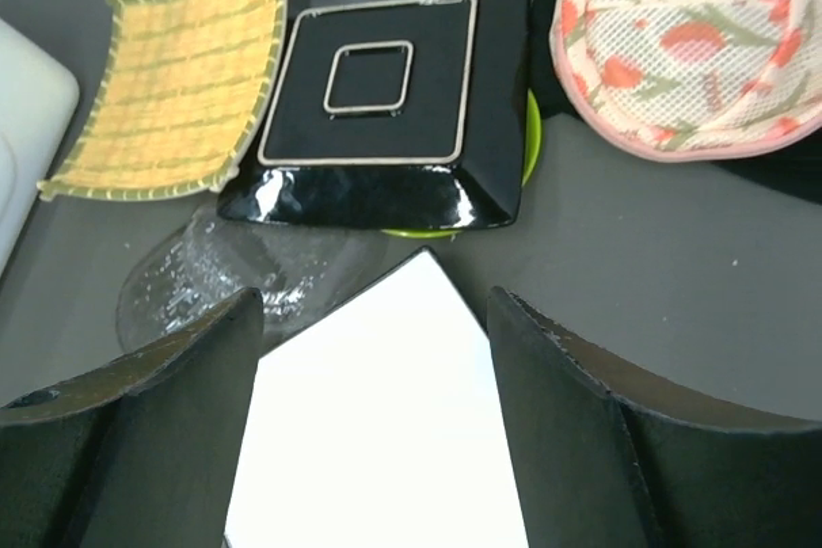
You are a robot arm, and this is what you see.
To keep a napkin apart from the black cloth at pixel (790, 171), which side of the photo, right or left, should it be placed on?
left

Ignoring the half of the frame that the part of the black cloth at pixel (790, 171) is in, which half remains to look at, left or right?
left

